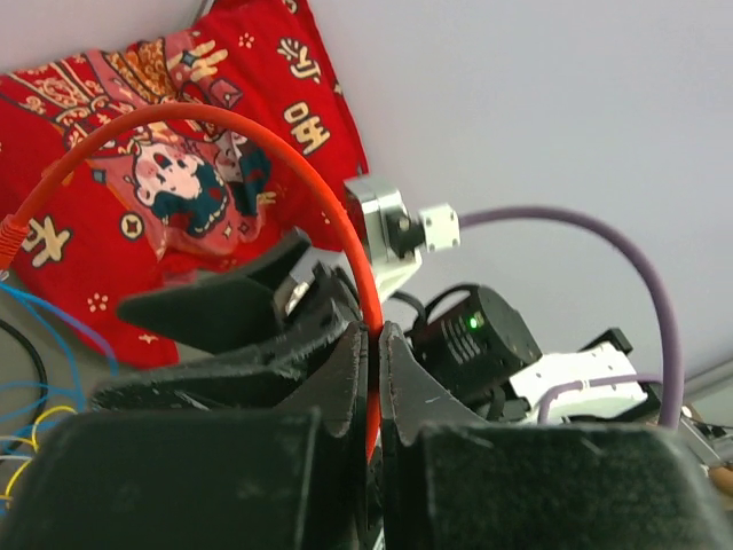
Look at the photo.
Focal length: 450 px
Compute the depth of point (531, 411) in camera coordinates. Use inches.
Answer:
14.3 in
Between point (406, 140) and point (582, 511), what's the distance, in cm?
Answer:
77.0 cm
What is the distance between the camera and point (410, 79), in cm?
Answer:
71.5 cm
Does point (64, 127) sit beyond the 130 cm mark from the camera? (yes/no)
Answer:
no
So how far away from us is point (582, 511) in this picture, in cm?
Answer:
3.0 cm
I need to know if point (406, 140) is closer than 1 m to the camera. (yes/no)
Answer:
yes
